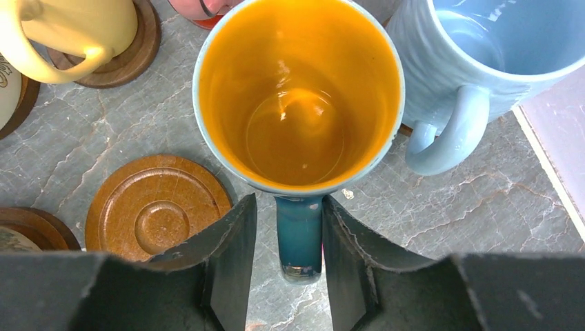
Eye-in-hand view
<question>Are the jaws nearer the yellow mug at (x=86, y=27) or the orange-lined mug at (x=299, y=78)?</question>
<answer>The orange-lined mug.</answer>
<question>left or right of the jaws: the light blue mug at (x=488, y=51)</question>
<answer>Right.</answer>
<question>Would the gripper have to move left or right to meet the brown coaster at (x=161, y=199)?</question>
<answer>Left.</answer>
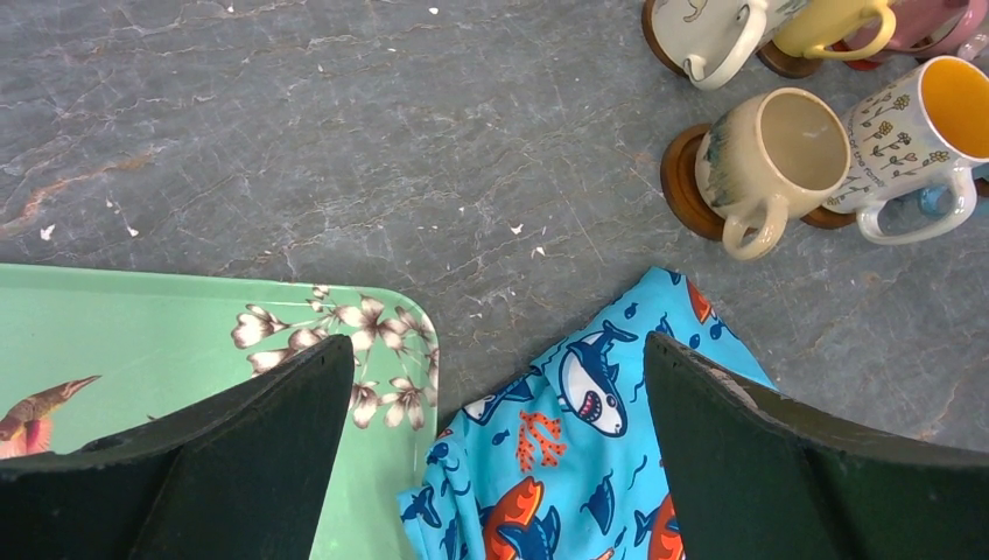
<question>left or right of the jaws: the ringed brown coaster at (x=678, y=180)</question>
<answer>Right.</answer>
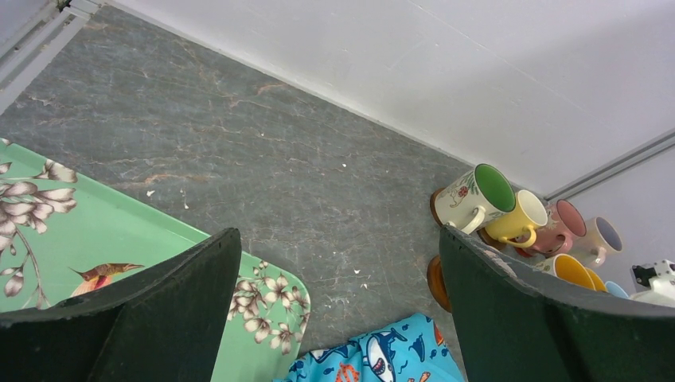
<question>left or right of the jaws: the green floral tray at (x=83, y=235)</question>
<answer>Left.</answer>
